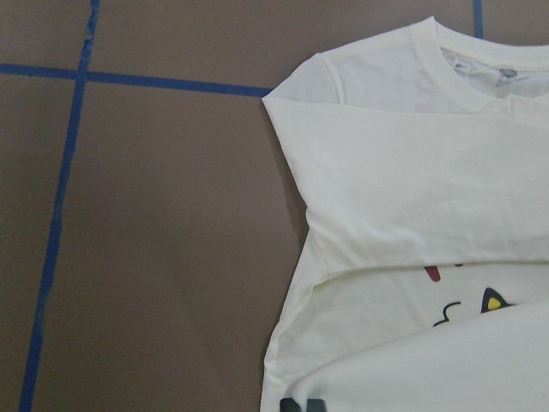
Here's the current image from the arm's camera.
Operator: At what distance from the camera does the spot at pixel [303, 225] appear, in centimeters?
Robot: 37cm
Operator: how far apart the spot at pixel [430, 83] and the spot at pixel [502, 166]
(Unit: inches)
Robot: 4in
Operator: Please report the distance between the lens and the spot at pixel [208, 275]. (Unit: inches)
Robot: 14in
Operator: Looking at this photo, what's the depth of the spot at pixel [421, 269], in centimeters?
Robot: 37cm
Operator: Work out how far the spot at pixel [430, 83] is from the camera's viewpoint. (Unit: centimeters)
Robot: 40cm
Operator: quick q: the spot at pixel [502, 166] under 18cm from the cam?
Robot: no
